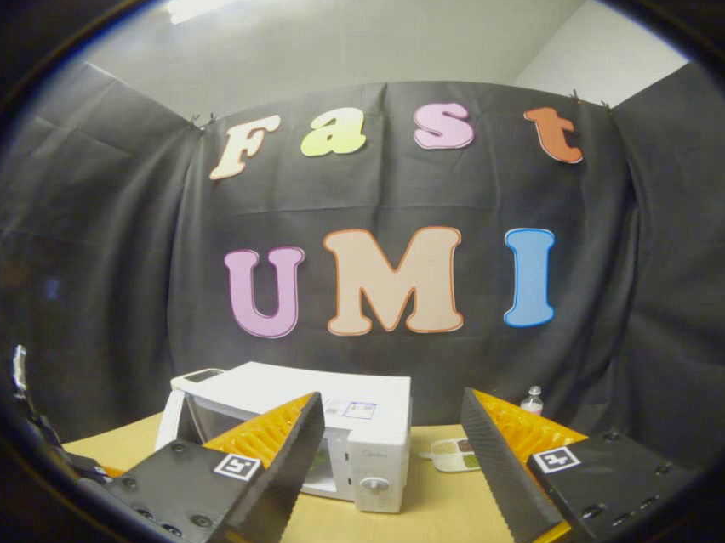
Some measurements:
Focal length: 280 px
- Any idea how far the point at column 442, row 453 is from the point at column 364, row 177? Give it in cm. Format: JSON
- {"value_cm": 89.9}
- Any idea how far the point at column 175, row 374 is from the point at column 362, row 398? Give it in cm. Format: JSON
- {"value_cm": 83.9}
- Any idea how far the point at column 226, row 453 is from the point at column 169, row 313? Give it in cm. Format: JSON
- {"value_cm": 111.0}
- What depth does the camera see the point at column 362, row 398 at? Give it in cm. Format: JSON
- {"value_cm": 46.9}
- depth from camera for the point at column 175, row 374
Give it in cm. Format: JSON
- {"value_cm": 81.5}
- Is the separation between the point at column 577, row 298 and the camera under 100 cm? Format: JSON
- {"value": true}
